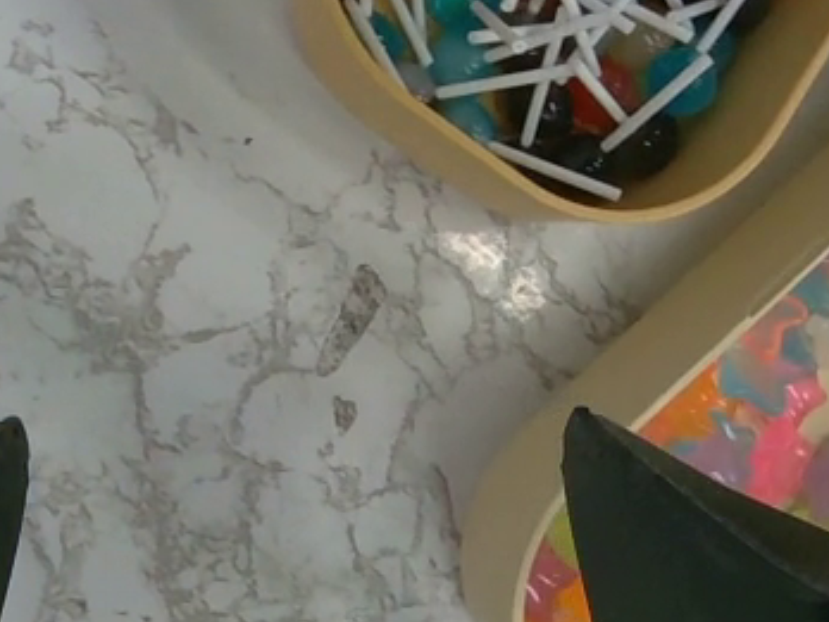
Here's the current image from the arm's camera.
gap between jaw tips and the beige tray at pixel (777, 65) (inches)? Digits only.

5.1

